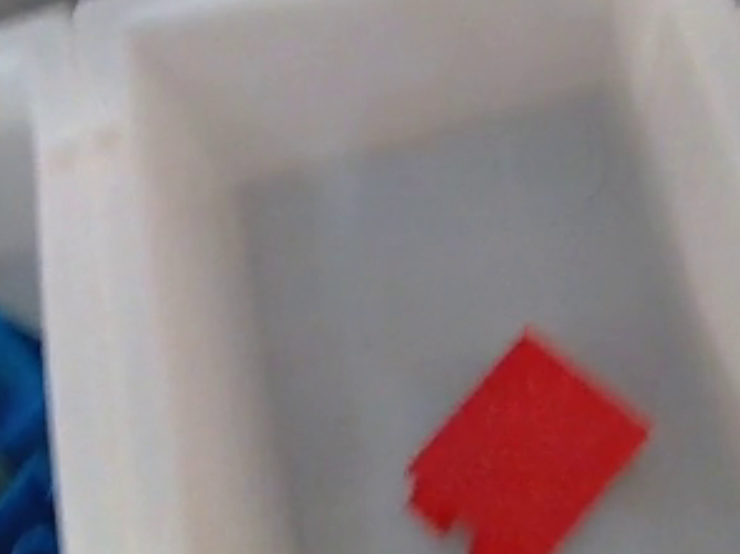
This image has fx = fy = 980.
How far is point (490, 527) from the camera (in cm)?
19.5
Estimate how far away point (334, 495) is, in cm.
22.8
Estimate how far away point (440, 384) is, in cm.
23.2
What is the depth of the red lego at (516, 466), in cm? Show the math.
Real size: about 3.7 cm
Opposite edges: (468, 523), (591, 381)
Size in the image = sqrt((591 - 468)^2 + (523 - 381)^2) = 188 px
Depth = focal length * real size / size in the image = 980 * 3.7 / 188 = 19.3 cm
